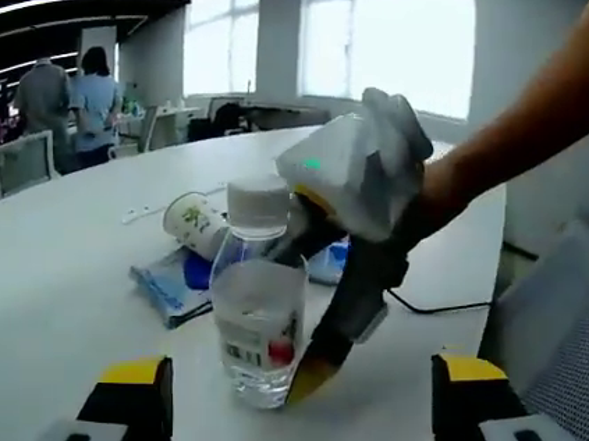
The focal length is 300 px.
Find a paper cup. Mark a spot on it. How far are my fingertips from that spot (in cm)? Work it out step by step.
Where the fingertips would meet: pixel (287, 350), depth ≈ 12.4 cm
Paper cup: pixel (192, 224), depth ≈ 34.9 cm
Forward = object depth − fingertip depth = 34.9 − 12.4 = 22.5 cm
Right of the fingertips ≈ -12.1 cm
Down from the fingertips ≈ -6.5 cm
Distance = √(forward² + right² + down²) = √(22.5² + (-12.1)² + (-6.5)²) = 26.4 cm
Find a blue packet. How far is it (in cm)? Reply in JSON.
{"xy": [167, 290], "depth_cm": 32.7}
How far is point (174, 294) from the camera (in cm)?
32.1
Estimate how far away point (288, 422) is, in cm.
20.0
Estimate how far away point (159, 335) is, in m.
0.269
